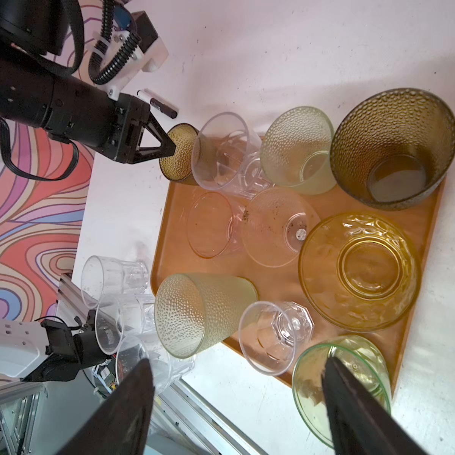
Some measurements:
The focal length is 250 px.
[INFO] the orange-brown tray at (176, 259) forward separation from fingertips along the gripper's pointing direction: 31 cm
[INFO] required lateral move for the orange-brown tray at (176, 259): left
